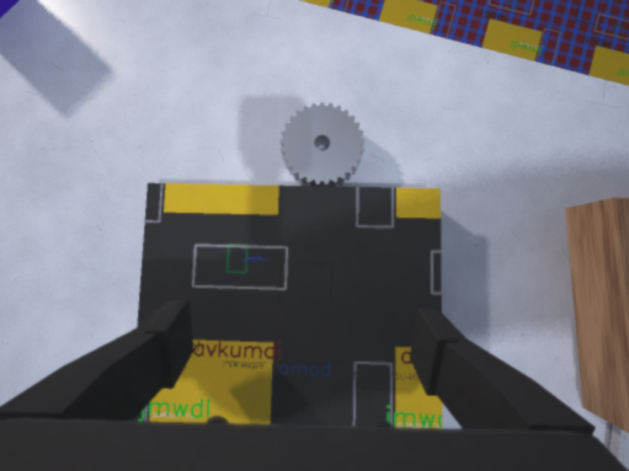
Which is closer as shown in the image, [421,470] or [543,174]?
[421,470]

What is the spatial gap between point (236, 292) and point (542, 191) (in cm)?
16.1

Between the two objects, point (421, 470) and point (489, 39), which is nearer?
point (421, 470)

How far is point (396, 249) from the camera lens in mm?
142

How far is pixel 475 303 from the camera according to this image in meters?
0.154

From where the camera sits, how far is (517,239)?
0.157 metres

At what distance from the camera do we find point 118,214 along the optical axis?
0.163 meters

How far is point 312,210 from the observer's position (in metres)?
0.144

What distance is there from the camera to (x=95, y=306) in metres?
0.160

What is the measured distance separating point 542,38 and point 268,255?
125.1 cm

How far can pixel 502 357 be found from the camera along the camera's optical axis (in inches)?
5.98

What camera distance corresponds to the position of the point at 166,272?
5.66 inches

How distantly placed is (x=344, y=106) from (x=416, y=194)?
6.3 centimetres

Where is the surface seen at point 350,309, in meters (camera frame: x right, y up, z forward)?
(0.016, -0.033, 0.140)

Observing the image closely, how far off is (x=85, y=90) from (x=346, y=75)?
0.143m

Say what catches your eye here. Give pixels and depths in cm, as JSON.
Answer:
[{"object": "gear", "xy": [321, 133], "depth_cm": 15.0}, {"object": "book", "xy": [294, 300], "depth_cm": 14.1}]

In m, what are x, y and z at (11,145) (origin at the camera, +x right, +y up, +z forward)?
(-0.165, 0.049, 0.168)

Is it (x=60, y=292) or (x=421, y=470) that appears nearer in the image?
(x=421, y=470)
